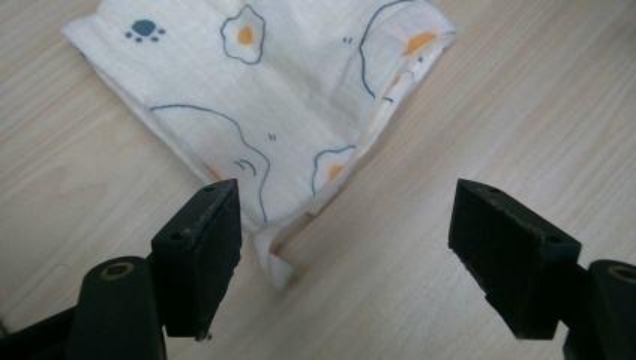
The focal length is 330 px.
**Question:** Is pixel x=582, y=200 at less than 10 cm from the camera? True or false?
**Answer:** False

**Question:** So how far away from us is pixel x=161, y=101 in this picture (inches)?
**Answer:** 6.5 in

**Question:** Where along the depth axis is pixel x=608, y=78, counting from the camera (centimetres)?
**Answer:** 18.2 cm

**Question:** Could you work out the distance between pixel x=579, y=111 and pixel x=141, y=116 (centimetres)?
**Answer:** 23.7 cm

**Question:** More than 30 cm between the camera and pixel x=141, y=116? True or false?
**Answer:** False

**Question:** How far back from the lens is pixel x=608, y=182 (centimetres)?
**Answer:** 17.1 cm

